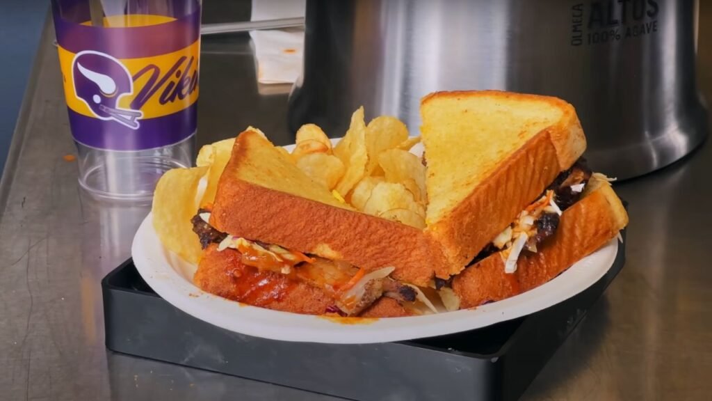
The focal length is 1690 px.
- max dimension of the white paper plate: 22 cm
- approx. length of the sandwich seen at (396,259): 23 cm
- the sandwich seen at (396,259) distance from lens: 83 cm
